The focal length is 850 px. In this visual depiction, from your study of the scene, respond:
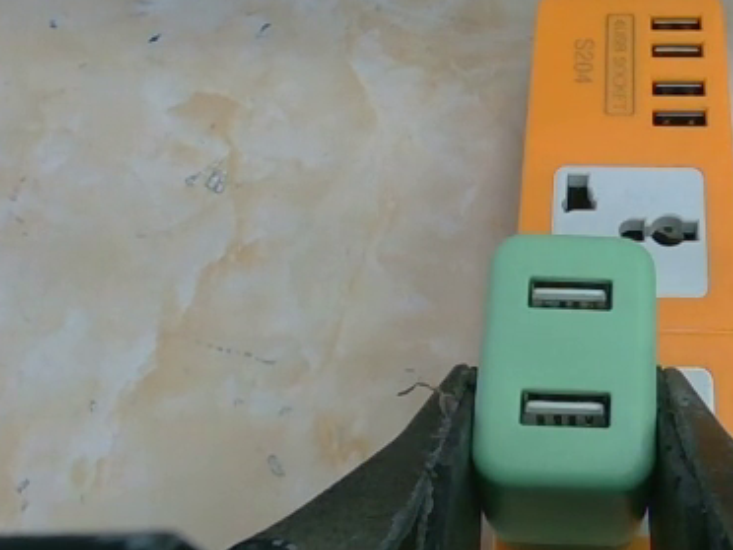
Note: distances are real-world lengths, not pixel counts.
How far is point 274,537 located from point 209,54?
0.22m

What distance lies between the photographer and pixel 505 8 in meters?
0.26

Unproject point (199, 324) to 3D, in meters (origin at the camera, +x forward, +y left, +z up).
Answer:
(0.229, 0.040, -0.012)

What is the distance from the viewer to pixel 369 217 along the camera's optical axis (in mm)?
233

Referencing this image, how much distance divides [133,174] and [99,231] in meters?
0.02

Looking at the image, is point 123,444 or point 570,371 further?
point 123,444

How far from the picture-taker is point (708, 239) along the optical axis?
0.561ft

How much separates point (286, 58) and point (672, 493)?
0.680 ft

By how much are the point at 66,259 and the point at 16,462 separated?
2.18 inches

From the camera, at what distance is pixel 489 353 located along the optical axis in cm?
12.1

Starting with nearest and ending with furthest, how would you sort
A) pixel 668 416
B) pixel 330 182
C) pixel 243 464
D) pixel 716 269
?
pixel 668 416 → pixel 716 269 → pixel 243 464 → pixel 330 182

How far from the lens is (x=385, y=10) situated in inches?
10.74

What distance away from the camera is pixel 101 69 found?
0.931 feet

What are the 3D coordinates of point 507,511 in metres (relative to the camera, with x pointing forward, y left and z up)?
(0.118, -0.020, -0.033)

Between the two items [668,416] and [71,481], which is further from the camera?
[71,481]

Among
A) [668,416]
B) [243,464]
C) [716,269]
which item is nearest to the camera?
[668,416]

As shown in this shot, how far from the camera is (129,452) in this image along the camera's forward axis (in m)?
0.21

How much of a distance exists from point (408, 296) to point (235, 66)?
0.10 m

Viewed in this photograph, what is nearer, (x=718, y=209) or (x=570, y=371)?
(x=570, y=371)

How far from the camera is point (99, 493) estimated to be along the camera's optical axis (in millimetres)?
211

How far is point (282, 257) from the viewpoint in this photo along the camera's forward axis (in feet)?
0.77

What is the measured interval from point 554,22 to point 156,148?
12.0cm

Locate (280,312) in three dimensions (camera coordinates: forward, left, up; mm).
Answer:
(225, 20, -9)
